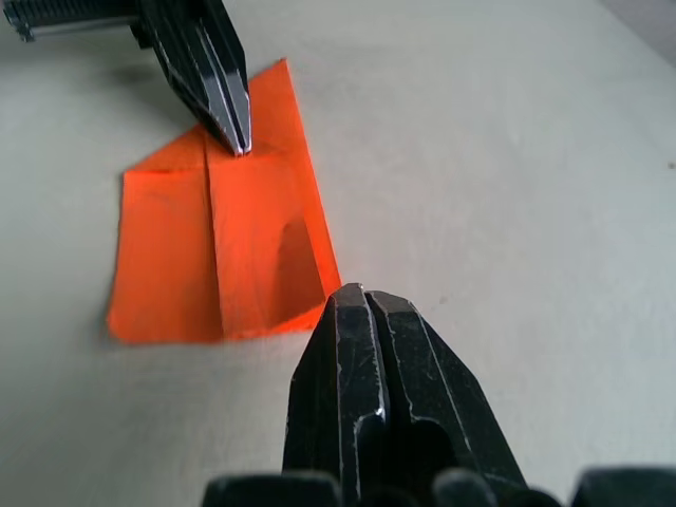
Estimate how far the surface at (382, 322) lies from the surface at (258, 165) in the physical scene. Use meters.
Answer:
0.110 m
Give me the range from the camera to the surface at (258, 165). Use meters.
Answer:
0.166 m
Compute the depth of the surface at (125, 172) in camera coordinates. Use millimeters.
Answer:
159 mm
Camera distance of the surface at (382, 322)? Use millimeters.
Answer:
76 mm
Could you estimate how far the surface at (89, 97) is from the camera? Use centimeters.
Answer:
17.8 cm
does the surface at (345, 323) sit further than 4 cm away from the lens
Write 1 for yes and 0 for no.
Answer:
1
